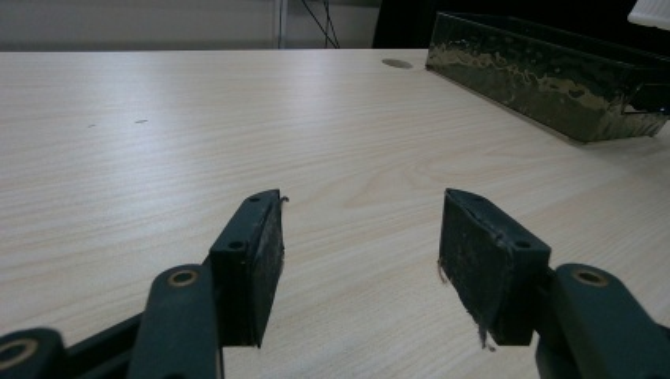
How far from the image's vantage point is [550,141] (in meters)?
0.367

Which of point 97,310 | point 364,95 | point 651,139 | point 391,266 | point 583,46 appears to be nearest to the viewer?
point 97,310

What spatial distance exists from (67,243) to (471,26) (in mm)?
483

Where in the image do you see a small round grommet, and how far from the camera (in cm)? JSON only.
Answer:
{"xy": [397, 63], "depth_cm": 53.9}

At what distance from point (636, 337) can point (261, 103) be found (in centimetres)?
31.7

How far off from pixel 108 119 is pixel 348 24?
1.566 meters

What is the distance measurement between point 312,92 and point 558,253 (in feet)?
0.895

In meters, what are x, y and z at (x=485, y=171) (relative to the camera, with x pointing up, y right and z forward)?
(0.015, 0.126, 0.286)

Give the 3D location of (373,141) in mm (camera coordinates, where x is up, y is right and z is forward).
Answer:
(42, 33, 299)

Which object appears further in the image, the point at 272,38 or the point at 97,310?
the point at 272,38

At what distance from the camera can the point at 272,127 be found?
291 mm

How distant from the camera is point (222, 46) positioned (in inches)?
54.89

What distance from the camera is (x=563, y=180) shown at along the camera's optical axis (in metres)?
0.295

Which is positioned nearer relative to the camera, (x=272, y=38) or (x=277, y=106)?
(x=277, y=106)

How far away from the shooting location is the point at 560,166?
0.318 m

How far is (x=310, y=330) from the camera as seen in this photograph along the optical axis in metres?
0.144

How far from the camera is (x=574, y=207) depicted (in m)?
0.261

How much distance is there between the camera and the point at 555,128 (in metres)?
0.389
